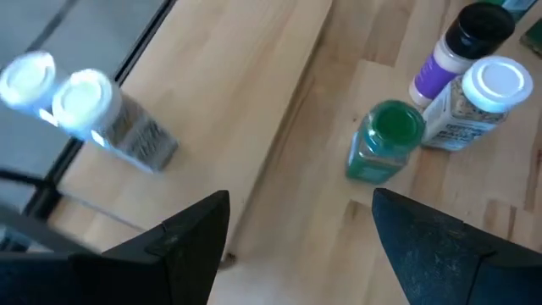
Scanning the photo bottom row first and moving up, which gets encountered earlier, the white round lid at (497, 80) or the green-lidded jar at (388, 135)?
the green-lidded jar

Which side edge of the image does the green-lidded jar at (388, 135) manage to be nearer to than the white-lidded jar at (471, 106), right or left?
left

Hooking the white round lid and towing it leftward across the picture would take it which way, toward the centre or away from the centre?
toward the centre

If the white round lid were pulled directly toward the green-lidded jar at (388, 135), would it move to the right or left in the image?
left

